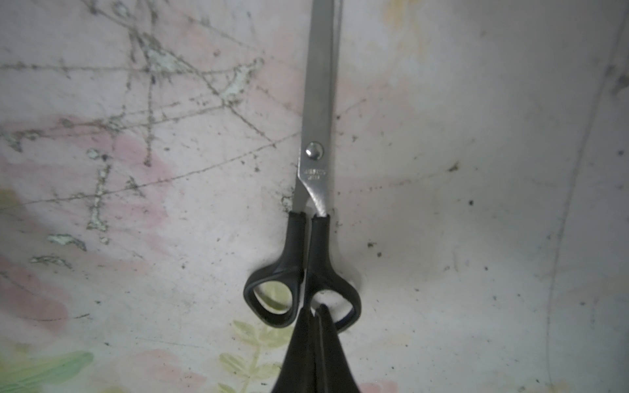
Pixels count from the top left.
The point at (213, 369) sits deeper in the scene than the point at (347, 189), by 5.6 cm.
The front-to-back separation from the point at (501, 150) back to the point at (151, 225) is 2.0 cm.
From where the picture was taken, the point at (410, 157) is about 8.0 cm away.
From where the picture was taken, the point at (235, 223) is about 9.5 cm away.
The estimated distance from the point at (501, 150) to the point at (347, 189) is 5.5 cm.
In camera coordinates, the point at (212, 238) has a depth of 9.9 cm.
